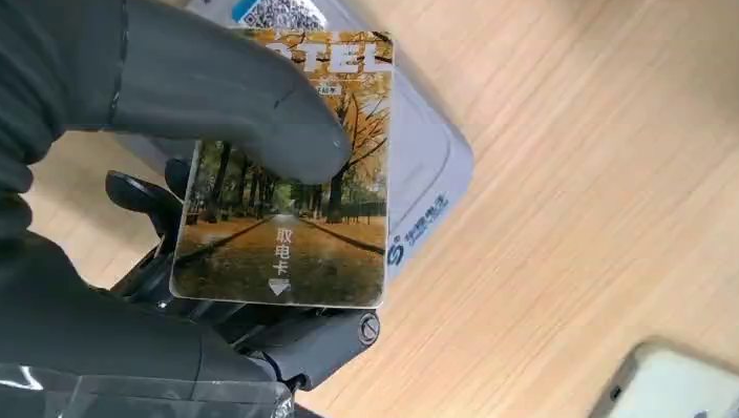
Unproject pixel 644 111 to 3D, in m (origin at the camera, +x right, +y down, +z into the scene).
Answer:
(0.138, -0.049, 0.239)

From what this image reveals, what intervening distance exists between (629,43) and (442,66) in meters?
0.098

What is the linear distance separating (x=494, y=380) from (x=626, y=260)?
0.103 meters

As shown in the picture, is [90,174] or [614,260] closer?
[90,174]

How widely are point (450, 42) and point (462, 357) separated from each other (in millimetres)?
159

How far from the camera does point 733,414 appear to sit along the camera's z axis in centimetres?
33.3

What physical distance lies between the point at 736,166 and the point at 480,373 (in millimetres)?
191

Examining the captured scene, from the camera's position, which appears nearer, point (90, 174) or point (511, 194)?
point (90, 174)

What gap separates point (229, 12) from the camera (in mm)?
147

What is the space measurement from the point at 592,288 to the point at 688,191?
0.253 ft

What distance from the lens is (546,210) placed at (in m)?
0.236

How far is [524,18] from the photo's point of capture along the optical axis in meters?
0.200

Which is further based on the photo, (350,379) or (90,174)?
(350,379)

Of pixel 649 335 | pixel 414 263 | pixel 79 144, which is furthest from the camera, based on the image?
pixel 649 335

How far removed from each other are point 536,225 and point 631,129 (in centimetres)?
6.8

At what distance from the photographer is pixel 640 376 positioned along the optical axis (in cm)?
28.6

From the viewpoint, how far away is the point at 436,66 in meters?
0.192

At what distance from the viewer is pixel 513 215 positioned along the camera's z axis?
23.0cm

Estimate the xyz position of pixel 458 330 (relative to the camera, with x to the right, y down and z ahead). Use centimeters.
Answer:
(4.6, 6.4, 23.9)

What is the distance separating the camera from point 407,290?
0.718ft

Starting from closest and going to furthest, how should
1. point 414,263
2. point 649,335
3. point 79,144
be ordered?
point 79,144 → point 414,263 → point 649,335

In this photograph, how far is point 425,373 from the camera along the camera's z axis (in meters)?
0.239

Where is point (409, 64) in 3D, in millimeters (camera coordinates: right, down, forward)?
(16, -58, 188)
